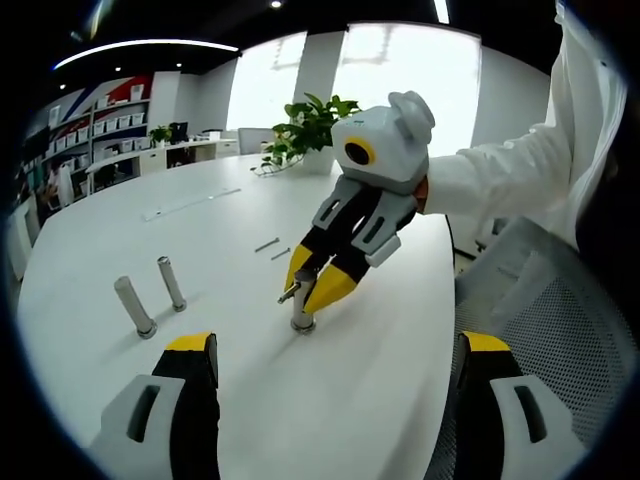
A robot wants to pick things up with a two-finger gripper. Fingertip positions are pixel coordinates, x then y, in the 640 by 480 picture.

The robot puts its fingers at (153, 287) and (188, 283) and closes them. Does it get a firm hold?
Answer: Yes

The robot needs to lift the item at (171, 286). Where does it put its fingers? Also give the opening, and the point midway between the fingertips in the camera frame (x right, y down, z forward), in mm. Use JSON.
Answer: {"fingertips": [[157, 289], [184, 278]], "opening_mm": 35, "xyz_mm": [-169, 41, 168]}

